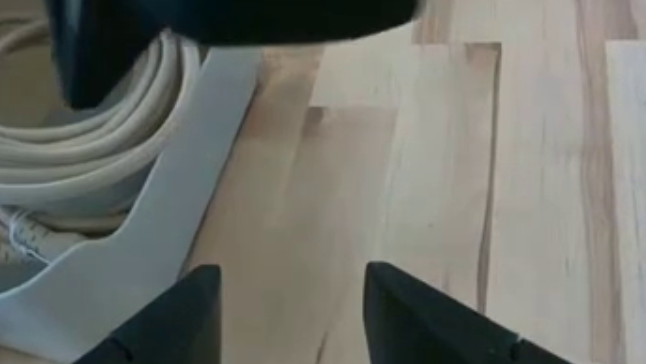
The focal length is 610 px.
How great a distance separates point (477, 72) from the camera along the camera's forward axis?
0.299m

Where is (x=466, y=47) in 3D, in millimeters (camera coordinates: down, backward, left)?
(-66, -310, -69)

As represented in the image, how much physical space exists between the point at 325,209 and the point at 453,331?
189mm

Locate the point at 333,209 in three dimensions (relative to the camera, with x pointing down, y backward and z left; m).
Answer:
(0.012, -0.267, -0.004)

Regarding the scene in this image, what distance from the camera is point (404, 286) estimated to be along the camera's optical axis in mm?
96

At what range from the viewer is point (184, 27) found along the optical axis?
0.102 meters

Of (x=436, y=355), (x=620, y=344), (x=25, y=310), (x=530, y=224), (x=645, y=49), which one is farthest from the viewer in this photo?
(x=645, y=49)

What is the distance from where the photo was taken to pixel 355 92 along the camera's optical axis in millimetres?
305

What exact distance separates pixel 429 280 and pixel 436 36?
0.137 metres

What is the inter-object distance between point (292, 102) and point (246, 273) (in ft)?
0.318

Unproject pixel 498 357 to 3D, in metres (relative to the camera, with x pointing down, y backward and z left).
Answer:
(0.020, -0.073, -0.020)

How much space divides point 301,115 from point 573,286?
0.464 ft

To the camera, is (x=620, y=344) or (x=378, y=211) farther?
(x=378, y=211)

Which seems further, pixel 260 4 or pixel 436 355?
pixel 260 4

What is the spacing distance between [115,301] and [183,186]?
0.189 feet

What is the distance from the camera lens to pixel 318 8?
117 mm

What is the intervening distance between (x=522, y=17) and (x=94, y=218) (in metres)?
0.226

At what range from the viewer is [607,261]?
23.4 centimetres

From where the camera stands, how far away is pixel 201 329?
0.081 m

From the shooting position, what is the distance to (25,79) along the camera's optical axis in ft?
1.047

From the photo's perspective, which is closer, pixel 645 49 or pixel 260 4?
pixel 260 4

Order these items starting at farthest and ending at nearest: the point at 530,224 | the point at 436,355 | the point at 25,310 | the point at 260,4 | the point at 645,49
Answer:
1. the point at 645,49
2. the point at 530,224
3. the point at 25,310
4. the point at 260,4
5. the point at 436,355

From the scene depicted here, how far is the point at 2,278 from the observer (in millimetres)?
258
